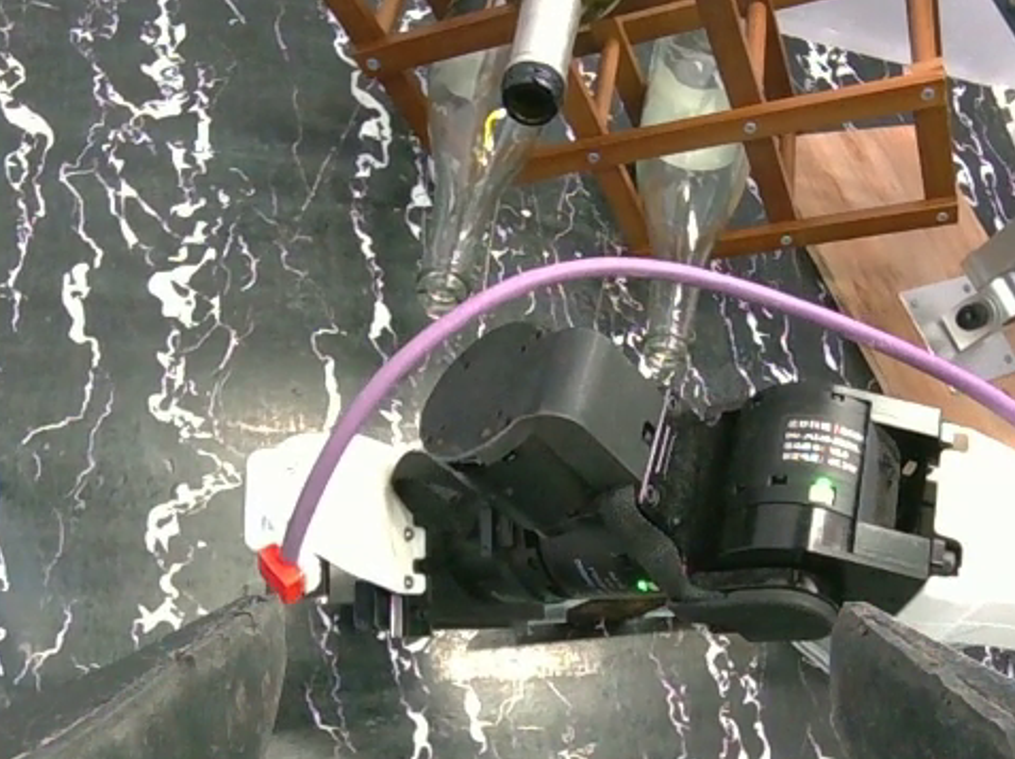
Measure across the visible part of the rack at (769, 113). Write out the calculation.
Actual size ≈ 23.5 cm
Opposite edges: (569, 124), (947, 124)
Size in the image = 947 − 569 = 378 px
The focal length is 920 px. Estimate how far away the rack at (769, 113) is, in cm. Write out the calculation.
Depth = focal length × actual size / size in the image = 920 × 23.5 / 378 = 57.2 cm
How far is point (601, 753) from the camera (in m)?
0.556
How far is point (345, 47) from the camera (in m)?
0.670
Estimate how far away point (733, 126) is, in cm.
57.0
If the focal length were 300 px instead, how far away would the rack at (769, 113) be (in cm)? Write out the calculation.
Depth = focal length × actual size / size in the image = 300 × 23.5 / 378 = 18.7 cm
